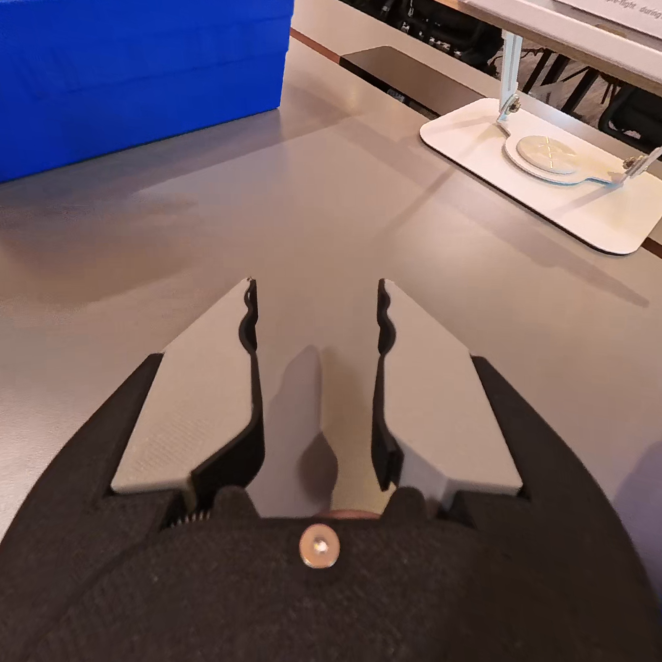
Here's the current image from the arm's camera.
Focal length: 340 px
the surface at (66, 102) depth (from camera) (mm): 218
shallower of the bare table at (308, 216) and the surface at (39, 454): surface at (39, 454)
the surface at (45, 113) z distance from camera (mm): 216
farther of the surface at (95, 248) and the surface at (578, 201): surface at (578, 201)
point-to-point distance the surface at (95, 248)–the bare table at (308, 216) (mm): 150
